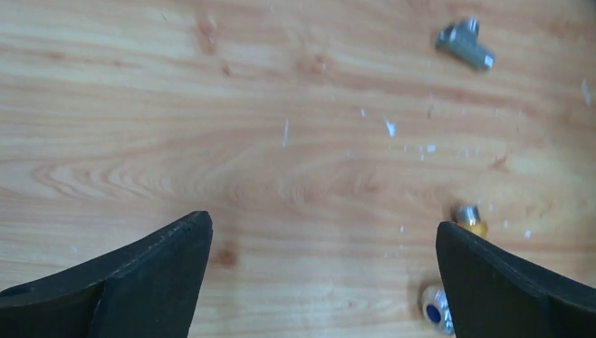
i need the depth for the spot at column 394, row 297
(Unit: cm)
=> 30.5 cm.
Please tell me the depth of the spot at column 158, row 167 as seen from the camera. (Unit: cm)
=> 28.1 cm.
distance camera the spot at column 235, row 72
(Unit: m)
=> 0.310 m.
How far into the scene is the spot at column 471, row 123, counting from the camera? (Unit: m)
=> 0.359 m.
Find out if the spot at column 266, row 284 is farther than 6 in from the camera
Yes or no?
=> Yes.
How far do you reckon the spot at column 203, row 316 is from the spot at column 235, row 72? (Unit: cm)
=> 18.2 cm.
